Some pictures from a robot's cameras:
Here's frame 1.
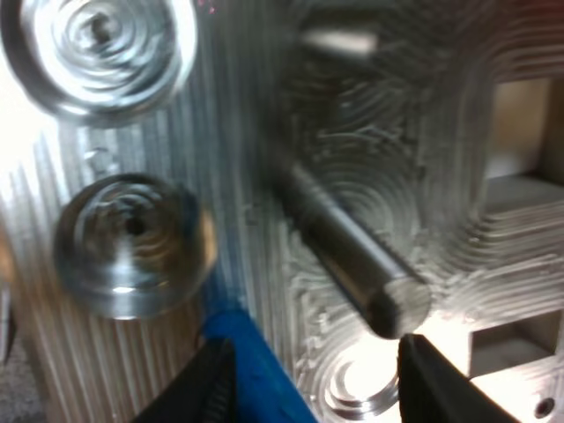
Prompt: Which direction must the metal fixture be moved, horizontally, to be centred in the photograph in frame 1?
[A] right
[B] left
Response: [A]

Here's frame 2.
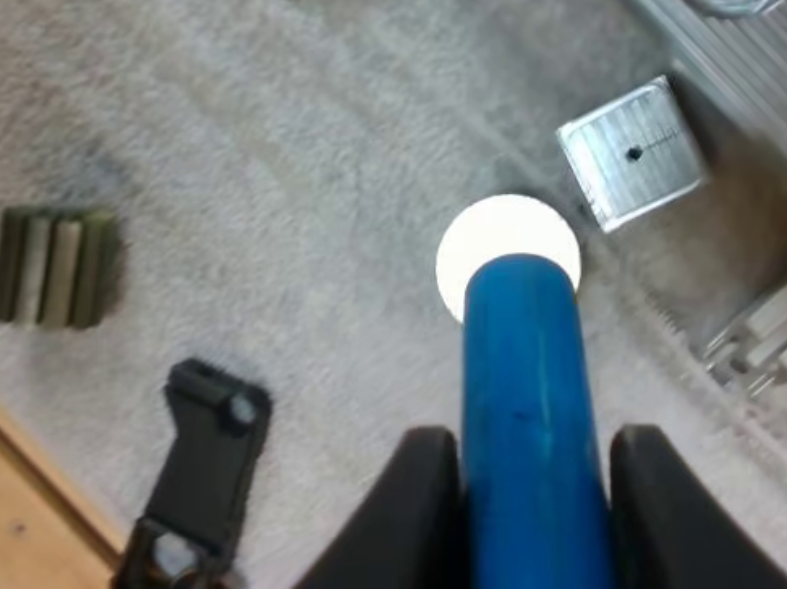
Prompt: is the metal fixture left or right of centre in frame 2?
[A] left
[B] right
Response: [B]

